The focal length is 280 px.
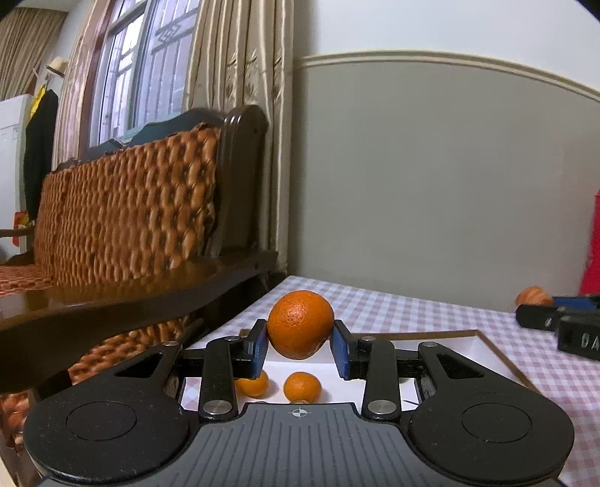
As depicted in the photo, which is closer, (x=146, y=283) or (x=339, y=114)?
(x=146, y=283)

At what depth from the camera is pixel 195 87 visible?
2.038 ft

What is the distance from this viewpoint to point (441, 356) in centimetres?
8.5

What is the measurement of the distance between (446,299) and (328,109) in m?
0.509

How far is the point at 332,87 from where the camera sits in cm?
56.5

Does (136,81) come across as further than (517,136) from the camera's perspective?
Yes

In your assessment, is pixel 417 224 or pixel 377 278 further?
pixel 377 278

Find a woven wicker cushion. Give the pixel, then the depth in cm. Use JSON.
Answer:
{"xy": [128, 210], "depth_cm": 63.2}

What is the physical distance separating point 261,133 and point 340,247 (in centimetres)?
31.8

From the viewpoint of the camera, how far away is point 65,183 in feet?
2.994

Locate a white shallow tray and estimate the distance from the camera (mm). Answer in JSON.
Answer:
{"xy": [465, 347], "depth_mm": 325}

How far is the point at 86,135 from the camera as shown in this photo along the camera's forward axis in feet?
3.935

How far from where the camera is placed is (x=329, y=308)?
0.143m

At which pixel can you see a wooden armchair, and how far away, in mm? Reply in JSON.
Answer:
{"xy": [158, 210], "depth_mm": 576}

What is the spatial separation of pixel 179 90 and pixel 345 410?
1291 mm

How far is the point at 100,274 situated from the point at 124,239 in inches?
6.46

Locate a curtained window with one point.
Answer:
[150, 64]

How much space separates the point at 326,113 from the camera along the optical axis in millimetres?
587

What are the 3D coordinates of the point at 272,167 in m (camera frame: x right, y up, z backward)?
(-0.062, 0.208, -0.614)

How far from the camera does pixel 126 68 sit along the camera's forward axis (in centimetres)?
119.8

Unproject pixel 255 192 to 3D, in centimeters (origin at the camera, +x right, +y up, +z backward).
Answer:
(-10.1, 14.8, -61.4)
